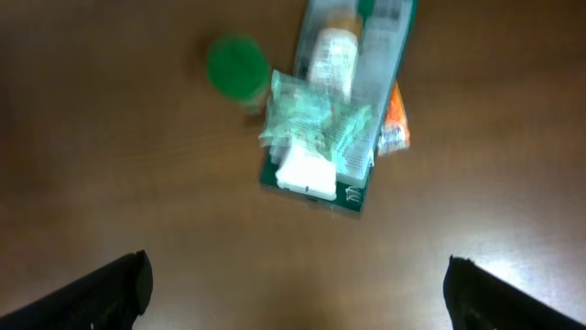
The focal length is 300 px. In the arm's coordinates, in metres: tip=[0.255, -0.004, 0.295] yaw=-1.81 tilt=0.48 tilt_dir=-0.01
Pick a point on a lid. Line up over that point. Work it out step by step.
Lid: pixel (236, 63)
Going straight down, the gripper lands at: (317, 200)
Gap right in the image ≈ -0.087 m
Gap up in the image ≈ 0.154 m
Image right, in the arm's axes = (cos(yaw), sin(yaw)) = (cos(-1.81), sin(-1.81)) = (-0.237, -0.972)
Image up, in the arm's axes = (-sin(yaw), cos(yaw)) = (0.972, -0.237)
Move = gap right × image right + gap up × image up = -0.087 × (-0.237, -0.972) + 0.154 × (0.972, -0.237) = (0.170, 0.048) m
New position = tip + move = (0.255, -0.004) + (0.170, 0.048) = (0.425, 0.044) m
Distance to move = √(0.170² + 0.048²) = 0.177 m
Lined up already (within 0.02 m)? 0.177 ≥ 0.02, so no
